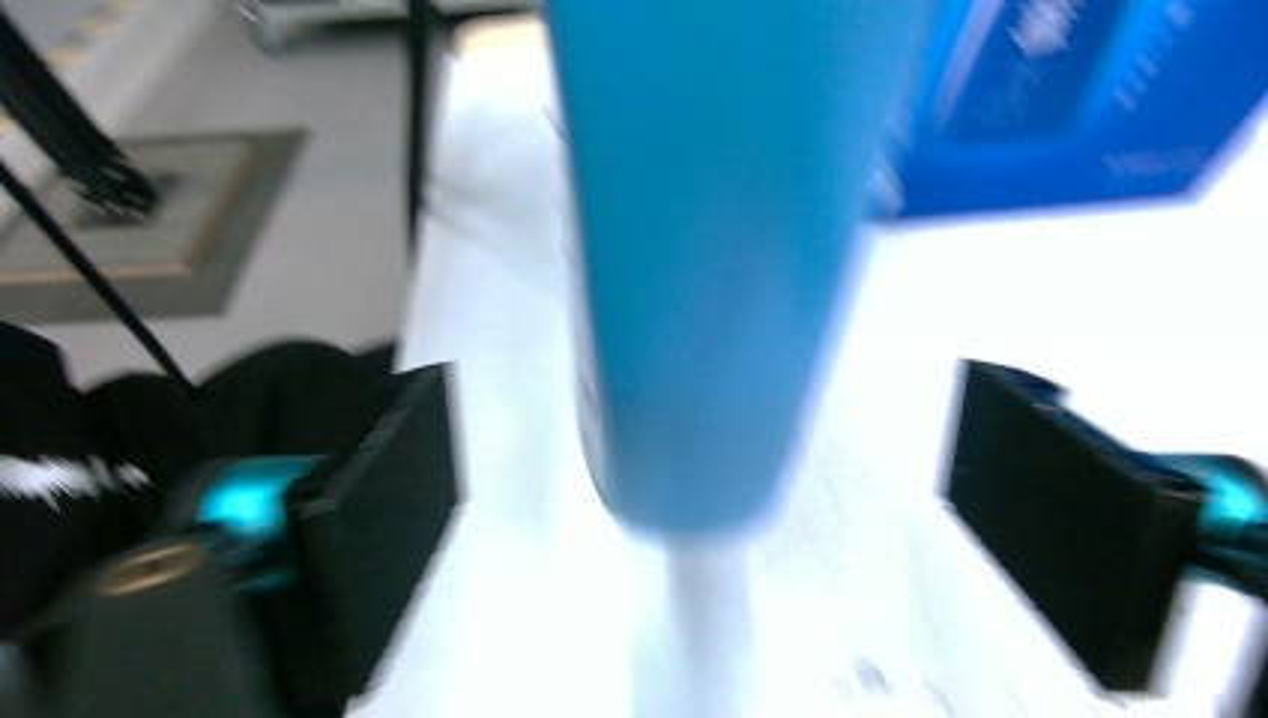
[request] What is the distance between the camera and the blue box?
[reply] around 260 mm
